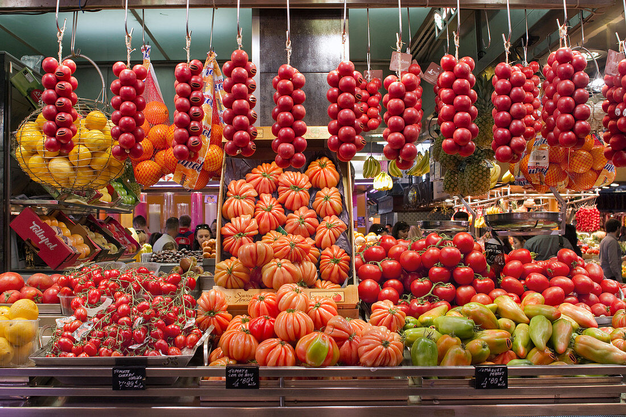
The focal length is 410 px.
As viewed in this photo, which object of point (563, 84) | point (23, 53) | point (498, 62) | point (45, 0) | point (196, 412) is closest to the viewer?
point (196, 412)

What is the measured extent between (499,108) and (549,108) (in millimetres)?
354

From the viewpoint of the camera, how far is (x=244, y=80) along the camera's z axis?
90.8 inches

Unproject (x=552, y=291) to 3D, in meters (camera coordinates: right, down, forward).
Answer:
(1.44, 0.50, 2.49)

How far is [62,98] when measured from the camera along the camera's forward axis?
95.0 inches

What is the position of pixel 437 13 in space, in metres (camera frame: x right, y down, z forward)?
(1.50, -2.35, 4.98)

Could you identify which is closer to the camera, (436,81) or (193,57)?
(436,81)

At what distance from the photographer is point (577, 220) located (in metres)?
12.5

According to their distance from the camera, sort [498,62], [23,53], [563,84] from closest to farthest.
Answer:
[563,84], [498,62], [23,53]

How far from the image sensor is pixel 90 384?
1755 millimetres

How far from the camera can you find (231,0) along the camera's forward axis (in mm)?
2707

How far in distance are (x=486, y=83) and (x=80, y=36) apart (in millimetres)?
5946

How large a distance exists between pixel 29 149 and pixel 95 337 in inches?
65.6

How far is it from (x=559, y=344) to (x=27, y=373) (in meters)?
2.35

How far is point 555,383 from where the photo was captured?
5.62ft

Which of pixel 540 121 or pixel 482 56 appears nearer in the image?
pixel 540 121

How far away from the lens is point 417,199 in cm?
1025

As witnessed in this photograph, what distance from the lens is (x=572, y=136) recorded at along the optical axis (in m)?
2.23

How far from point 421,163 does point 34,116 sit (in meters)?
4.23

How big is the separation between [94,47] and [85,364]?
638 centimetres

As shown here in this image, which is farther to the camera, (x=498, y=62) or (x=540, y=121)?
(x=498, y=62)

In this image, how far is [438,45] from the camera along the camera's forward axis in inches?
245

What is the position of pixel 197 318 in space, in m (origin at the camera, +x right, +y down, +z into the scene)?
(-0.60, 0.57, 2.15)
